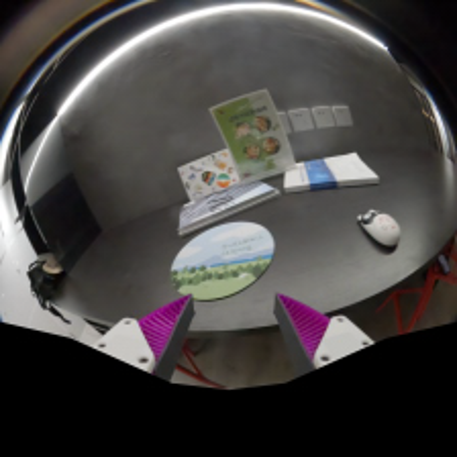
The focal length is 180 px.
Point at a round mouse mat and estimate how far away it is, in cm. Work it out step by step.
Pixel: (223, 260)
Endpoints: (174, 285), (271, 237)
Size in pixels = sqrt((271 - 174)**2 + (285 - 237)**2) = 108 px
Real size ~ 20.9 cm
Depth = focal length * real size / size in pixels = 180 * 20.9 / 108 = 34.8 cm
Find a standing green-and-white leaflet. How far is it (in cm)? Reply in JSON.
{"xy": [254, 133], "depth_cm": 54.9}
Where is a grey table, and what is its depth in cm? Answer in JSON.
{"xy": [123, 241], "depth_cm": 64.3}
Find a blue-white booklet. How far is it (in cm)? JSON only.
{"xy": [331, 174], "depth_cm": 44.9}
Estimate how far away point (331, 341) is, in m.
0.067
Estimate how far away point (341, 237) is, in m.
0.273
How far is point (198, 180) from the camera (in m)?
0.678
